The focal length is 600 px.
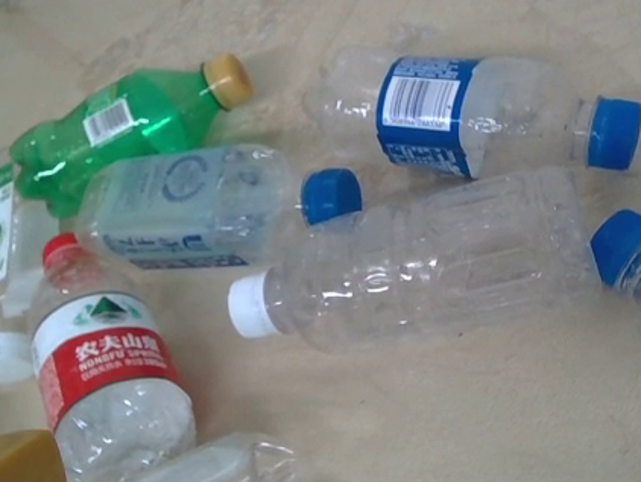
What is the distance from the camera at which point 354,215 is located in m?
0.26

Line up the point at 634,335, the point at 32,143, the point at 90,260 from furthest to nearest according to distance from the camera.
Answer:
the point at 32,143
the point at 90,260
the point at 634,335

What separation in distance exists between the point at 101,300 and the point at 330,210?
0.13 m

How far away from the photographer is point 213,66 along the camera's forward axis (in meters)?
0.36

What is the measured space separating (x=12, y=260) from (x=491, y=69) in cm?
30.7

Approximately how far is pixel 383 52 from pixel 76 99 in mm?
298

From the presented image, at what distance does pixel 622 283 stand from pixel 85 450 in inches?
9.05

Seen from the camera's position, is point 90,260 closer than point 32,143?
Yes

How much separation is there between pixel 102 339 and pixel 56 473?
0.20 m

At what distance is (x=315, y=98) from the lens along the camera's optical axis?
30.6cm

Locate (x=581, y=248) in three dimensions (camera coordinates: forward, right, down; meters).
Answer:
(0.215, 0.096, 0.003)

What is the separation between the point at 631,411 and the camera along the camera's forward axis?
0.23 m

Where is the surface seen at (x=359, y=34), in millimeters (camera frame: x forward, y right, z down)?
(383, 25, -132)

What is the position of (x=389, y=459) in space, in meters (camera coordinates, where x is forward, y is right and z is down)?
(0.267, 0.031, 0.099)

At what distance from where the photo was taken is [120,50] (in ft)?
1.62

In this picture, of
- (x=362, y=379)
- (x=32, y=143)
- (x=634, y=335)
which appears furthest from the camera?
(x=32, y=143)

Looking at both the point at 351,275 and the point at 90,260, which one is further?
the point at 90,260

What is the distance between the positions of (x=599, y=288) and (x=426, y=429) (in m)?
0.10

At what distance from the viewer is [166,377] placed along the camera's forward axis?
28.4 cm

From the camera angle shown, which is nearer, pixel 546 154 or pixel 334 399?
pixel 546 154

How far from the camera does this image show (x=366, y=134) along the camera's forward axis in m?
0.29

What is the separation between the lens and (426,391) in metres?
0.27

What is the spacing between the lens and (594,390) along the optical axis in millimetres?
241
